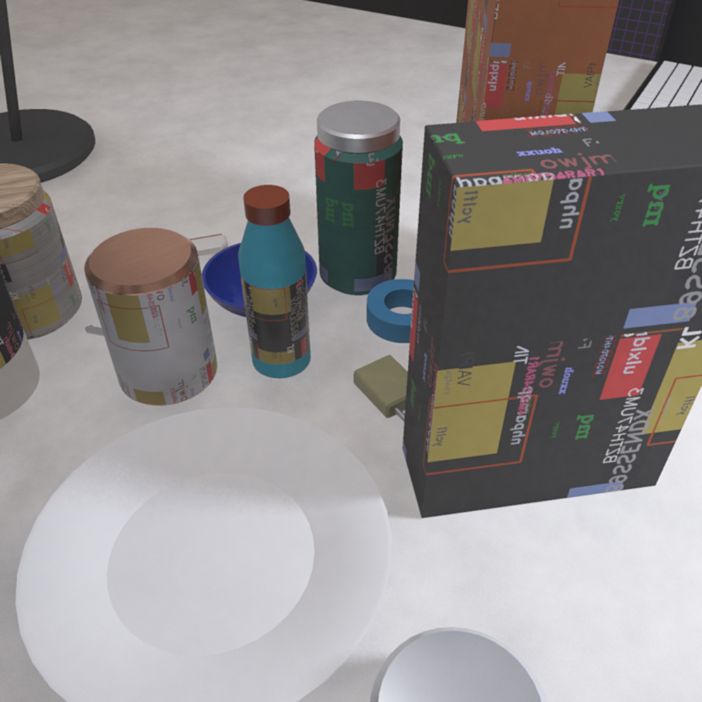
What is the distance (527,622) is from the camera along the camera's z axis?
40.3cm

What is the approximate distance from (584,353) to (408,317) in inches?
8.32

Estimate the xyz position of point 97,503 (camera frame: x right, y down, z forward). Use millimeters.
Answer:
(-158, 95, 449)

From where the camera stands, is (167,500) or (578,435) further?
(167,500)

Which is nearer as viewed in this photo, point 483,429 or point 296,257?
point 483,429

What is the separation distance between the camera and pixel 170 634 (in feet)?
1.293

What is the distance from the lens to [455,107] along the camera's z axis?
2.954 feet

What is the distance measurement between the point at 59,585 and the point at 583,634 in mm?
294

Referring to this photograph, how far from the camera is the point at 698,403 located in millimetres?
526

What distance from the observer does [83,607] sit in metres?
0.400

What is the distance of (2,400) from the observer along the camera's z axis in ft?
1.673

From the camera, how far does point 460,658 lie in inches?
13.89

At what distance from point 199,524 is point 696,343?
30.6cm

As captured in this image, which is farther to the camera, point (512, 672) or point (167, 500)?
point (167, 500)

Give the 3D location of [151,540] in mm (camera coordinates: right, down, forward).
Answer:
(-121, 115, 438)

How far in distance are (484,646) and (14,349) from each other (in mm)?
369

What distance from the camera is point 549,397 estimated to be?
39.4 centimetres
